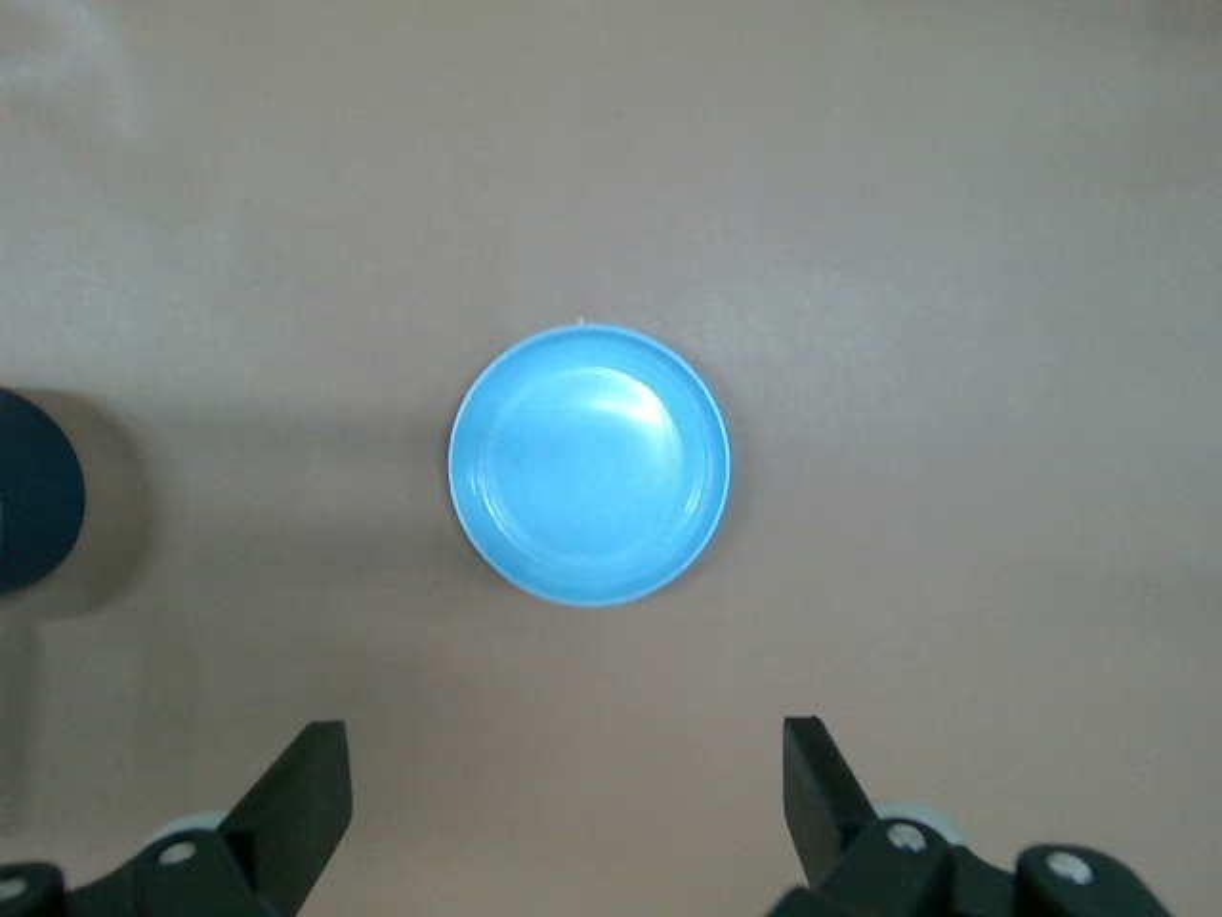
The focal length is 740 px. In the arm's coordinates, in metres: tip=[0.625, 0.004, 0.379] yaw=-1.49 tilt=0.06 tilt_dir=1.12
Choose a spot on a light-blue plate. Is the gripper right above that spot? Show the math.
Light-blue plate: at (587, 440)
Going straight down, the gripper lands at: (620, 499)
Error right in the image ≈ -0.024 m
Error up in the image ≈ 0.043 m
Image right, in the arm's axes = (cos(yaw), sin(yaw)) = (cos(-1.49), sin(-1.49)) = (0.081, -0.997)
Image up, in the arm's axes = (-sin(yaw), cos(yaw)) = (0.997, 0.081)
Move = error right · image right + error up · image up = -0.024 · (0.081, -0.997) + 0.043 · (0.997, 0.081) = (0.041, 0.027) m
New position = tip + move = (0.625, 0.004) + (0.041, 0.027) = (0.666, 0.031) m
Distance to move = √(0.041² + 0.027²) = 0.049 m
Lined up (within 0.02 m)? 0.049 ≥ 0.02, so no
